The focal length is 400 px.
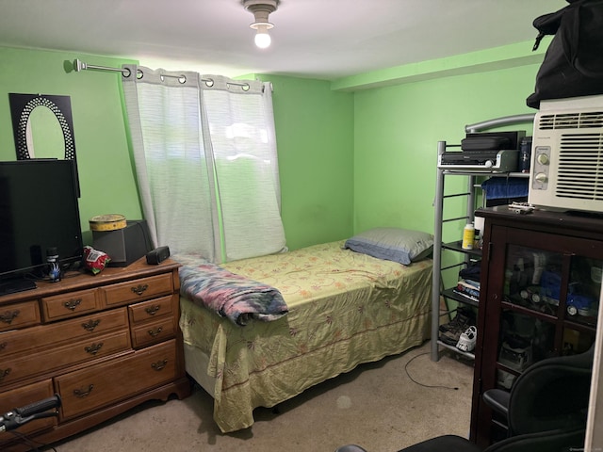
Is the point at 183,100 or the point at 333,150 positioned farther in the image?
the point at 333,150

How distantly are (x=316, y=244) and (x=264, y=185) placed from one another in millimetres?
881

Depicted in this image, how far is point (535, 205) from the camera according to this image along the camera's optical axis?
1.36 metres

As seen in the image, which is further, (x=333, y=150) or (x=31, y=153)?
(x=333, y=150)

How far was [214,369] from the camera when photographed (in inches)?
84.4

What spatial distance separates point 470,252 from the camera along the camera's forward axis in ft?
8.81

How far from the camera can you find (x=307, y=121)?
3.67 metres

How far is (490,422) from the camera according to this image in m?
1.54

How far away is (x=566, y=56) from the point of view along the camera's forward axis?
111cm

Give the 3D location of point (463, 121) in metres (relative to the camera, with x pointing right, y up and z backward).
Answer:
(1.26, 0.81, -3.11)

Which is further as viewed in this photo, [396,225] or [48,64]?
[396,225]

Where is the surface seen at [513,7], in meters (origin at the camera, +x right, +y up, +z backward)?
(0.96, 1.00, -1.82)

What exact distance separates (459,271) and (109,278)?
8.15 ft

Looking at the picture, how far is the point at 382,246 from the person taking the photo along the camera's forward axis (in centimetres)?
326

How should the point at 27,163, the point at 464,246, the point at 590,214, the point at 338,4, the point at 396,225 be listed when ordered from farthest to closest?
1. the point at 396,225
2. the point at 464,246
3. the point at 27,163
4. the point at 338,4
5. the point at 590,214

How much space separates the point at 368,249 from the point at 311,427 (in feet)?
5.02

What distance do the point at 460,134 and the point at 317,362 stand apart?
2046 mm

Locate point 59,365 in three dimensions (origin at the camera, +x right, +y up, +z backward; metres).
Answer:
(-1.27, -0.74, -2.11)

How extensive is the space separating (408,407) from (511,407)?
1.66m

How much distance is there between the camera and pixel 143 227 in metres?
2.72

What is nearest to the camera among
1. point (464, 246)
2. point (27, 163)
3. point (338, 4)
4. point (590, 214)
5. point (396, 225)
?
point (590, 214)

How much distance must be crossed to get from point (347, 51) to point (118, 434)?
2.68 metres

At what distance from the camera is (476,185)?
299 cm
